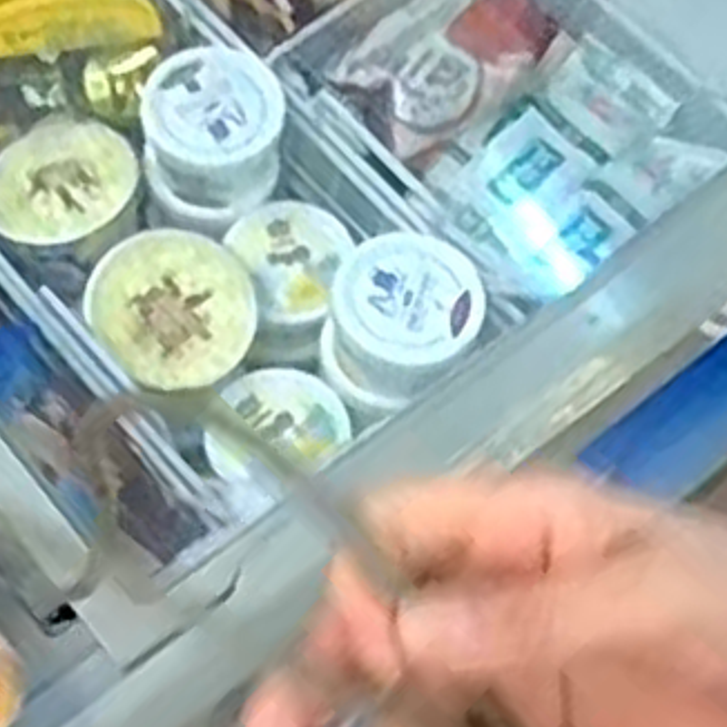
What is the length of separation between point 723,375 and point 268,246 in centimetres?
74.2

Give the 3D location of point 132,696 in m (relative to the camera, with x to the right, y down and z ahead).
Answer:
(-0.090, 0.130, 0.531)

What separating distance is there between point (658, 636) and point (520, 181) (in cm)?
66.9

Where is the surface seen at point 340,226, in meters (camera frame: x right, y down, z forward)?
(-0.016, -0.086, 0.901)

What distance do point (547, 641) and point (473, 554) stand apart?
2.7 centimetres

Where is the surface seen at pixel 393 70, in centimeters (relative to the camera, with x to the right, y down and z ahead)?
(1.8, -19.3, 95.1)

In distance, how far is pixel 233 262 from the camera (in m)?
0.860

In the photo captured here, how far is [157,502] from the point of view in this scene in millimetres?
781

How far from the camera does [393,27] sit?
970mm

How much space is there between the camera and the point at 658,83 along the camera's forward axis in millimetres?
964

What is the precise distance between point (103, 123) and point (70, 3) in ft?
0.327

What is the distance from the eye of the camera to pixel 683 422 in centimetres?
152.1

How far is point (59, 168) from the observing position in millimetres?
880

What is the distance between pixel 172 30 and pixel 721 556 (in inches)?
28.17

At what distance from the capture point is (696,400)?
1.511 meters

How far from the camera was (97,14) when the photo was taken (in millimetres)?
947

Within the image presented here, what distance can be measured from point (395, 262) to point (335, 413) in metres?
0.094

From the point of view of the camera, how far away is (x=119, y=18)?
0.949m
